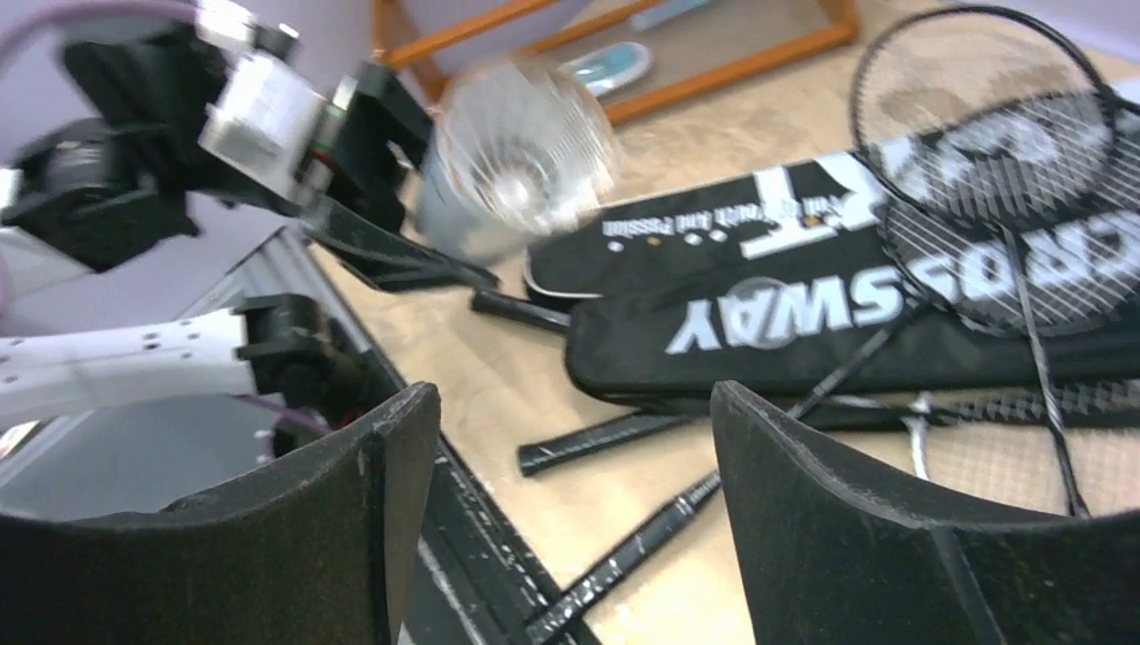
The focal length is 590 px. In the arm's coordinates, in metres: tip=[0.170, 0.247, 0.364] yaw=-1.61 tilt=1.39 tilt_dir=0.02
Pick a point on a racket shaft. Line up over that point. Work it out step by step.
Racket shaft: at (667, 523)
Spot straight below the gripper: (718, 554)
Gap right in the picture ≈ -0.035 m
Gap up in the picture ≈ 0.022 m
Picture right, in the arm's axes = (cos(yaw), sin(yaw)) = (cos(-1.61), sin(-1.61)) = (-0.039, -0.999)
Picture up, in the arm's axes = (-sin(yaw), cos(yaw)) = (0.999, -0.039)
Move = gap right · picture right + gap up · picture up = -0.035 · (-0.039, -0.999) + 0.022 · (0.999, -0.039) = (0.023, 0.034) m
New position = tip + move = (0.170, 0.247) + (0.023, 0.034) = (0.193, 0.281) m
Length of the move = √(0.023² + 0.034²) = 0.041 m
Lined up before moving (within 0.02 m)? 0.041 ≥ 0.02, so no
